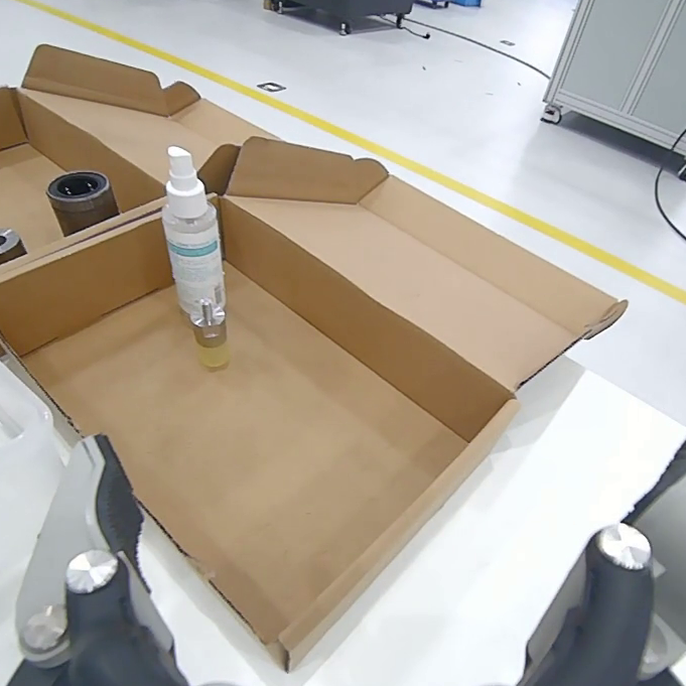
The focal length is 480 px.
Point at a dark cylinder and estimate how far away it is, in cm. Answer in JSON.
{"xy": [79, 197], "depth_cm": 39.7}
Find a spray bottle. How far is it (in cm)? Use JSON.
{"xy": [192, 236], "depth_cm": 36.1}
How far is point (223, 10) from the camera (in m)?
3.247
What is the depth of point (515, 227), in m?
1.841
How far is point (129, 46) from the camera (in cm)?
249.0
